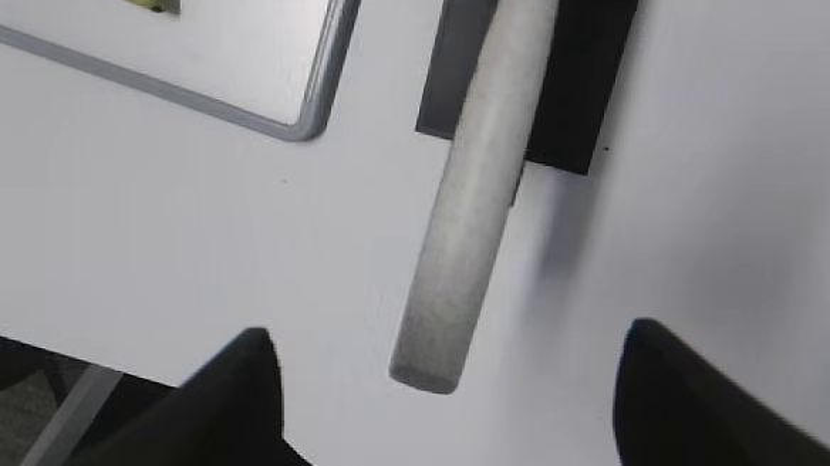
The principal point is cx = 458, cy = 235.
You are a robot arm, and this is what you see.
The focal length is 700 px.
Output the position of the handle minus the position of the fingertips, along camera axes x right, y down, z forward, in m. [0.008, -0.042, 0.043]
